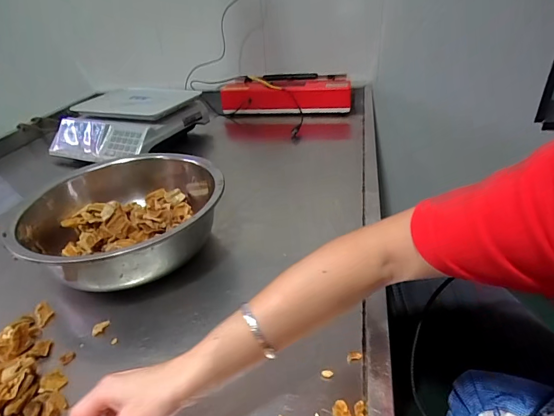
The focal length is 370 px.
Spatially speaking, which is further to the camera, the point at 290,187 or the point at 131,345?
the point at 290,187

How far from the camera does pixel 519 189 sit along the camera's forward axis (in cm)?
26.3

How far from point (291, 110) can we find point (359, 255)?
81.3 cm

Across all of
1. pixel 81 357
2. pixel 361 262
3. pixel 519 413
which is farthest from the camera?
pixel 81 357

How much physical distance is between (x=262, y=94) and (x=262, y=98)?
0.011 meters

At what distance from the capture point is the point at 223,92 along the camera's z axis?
1.128 meters

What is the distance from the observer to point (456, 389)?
20.08 inches

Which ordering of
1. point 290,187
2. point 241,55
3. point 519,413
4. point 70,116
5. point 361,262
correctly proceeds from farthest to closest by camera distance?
point 241,55 → point 70,116 → point 290,187 → point 519,413 → point 361,262

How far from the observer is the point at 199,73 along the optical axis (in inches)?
44.58

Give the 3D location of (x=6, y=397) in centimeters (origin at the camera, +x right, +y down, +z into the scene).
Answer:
(-29.9, 20.9, 40.5)

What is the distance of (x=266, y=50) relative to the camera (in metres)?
1.201

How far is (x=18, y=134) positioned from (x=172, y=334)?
98.1cm

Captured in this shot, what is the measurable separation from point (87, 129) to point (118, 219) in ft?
1.437

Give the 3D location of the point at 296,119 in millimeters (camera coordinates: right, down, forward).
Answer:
(59, -271, 1120)

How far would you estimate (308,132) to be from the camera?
1078mm

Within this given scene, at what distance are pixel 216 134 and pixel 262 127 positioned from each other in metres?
0.143

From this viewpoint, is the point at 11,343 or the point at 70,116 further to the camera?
the point at 70,116

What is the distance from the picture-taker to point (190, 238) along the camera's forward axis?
569 mm

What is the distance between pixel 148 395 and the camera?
312 millimetres

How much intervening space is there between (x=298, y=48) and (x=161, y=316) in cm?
109.6

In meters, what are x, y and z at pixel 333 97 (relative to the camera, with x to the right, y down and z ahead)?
(0.168, -0.325, 1.081)

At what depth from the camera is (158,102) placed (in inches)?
41.07

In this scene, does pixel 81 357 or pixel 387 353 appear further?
pixel 81 357
